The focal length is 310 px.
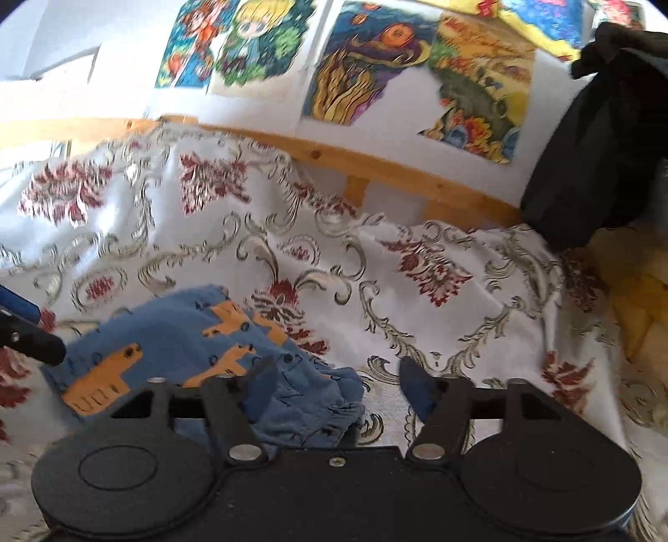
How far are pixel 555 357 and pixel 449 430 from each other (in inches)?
12.06

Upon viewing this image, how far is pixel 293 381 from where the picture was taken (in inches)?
8.01

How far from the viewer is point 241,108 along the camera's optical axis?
0.706 meters

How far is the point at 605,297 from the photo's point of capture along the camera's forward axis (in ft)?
1.305

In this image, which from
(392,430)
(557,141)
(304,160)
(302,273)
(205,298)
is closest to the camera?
(392,430)

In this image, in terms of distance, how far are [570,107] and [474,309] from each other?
0.493 m

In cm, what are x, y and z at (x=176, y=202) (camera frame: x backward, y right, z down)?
(-42.2, -24.7, -13.2)

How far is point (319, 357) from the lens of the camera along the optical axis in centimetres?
29.1

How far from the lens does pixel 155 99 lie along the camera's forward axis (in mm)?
742

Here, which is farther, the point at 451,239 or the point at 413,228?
the point at 413,228

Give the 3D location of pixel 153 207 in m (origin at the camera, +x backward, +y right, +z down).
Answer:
(-0.400, -0.275, -0.122)

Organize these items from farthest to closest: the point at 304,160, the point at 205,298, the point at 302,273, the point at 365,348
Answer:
the point at 304,160 → the point at 302,273 → the point at 365,348 → the point at 205,298

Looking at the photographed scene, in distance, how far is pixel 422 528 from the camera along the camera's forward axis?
0.037 m

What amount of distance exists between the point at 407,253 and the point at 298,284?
5.78 inches

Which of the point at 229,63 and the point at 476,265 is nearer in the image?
the point at 476,265

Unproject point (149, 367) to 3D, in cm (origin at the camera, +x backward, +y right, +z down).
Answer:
(-19.4, -13.7, 5.8)

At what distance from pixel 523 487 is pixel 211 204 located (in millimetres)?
458

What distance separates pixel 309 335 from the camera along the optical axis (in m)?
0.328

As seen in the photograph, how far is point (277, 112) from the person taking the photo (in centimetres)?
69.4

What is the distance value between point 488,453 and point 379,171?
2.169 ft

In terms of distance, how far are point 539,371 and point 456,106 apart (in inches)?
24.20

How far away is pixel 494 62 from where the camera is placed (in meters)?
0.536

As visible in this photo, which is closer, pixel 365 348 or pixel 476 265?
pixel 365 348
